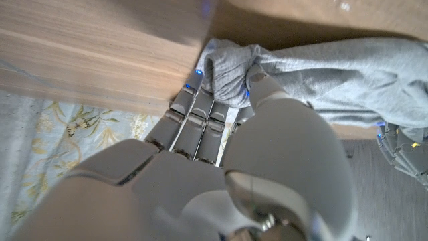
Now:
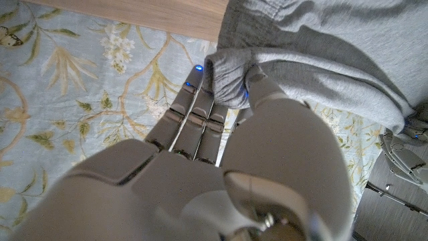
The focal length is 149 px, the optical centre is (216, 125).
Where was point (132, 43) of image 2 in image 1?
[146, 124]
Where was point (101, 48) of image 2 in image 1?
[130, 127]
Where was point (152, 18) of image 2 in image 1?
[160, 114]
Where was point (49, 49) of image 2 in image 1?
[102, 128]
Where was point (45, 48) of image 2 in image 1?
[100, 128]
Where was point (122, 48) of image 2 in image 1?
[141, 127]
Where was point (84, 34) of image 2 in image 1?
[122, 120]
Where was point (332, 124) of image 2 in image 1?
hidden
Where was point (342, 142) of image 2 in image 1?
hidden
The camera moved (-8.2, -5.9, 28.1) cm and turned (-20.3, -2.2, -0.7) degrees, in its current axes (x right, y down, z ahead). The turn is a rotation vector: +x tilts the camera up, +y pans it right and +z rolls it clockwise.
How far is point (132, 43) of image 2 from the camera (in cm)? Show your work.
Match in image 1: (146, 124)
Lens distortion: small, but non-square pixels can throw off triangulation
Estimated depth ≈ 38.0 cm
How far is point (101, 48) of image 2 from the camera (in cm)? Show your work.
Match in image 1: (130, 127)
Lens distortion: small, but non-square pixels can throw off triangulation
Estimated depth ≈ 36.6 cm
